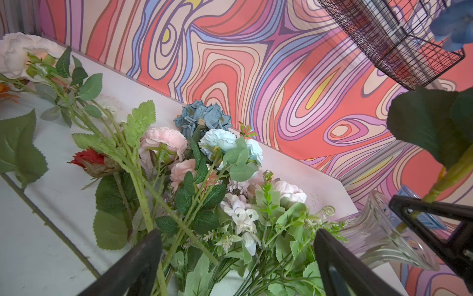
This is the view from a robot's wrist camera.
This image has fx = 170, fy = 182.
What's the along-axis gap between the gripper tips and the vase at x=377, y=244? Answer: 3.4 inches
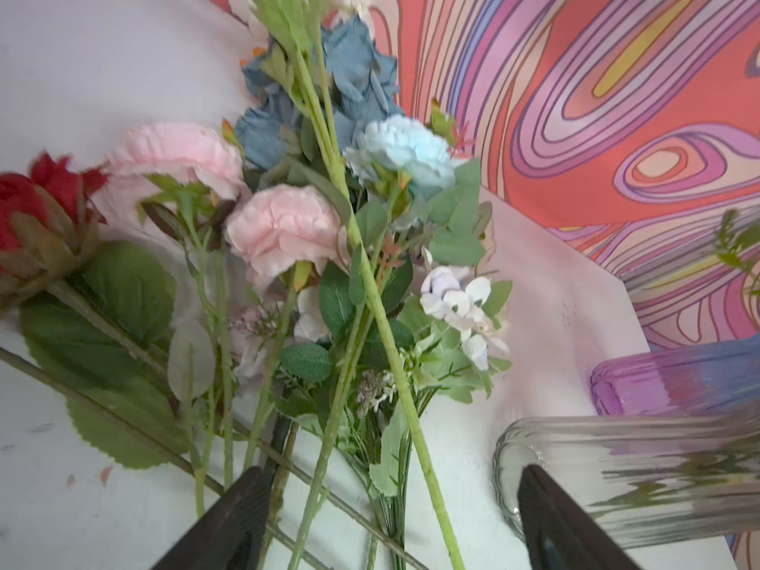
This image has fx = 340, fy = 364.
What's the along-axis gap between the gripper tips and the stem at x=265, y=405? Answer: 2.9 inches
